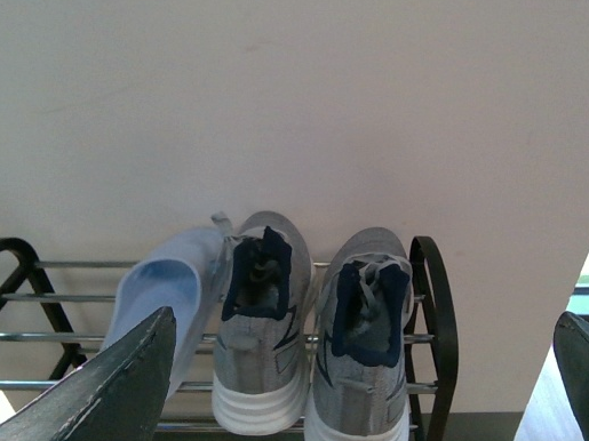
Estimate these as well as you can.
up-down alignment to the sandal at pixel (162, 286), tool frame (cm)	down 18.7
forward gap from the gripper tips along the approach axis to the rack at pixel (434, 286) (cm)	23.8
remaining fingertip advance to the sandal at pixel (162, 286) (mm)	251
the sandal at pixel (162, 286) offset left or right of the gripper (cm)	left 15.9
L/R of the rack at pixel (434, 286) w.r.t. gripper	right
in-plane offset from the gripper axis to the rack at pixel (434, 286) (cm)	right 8.2; down 17.7
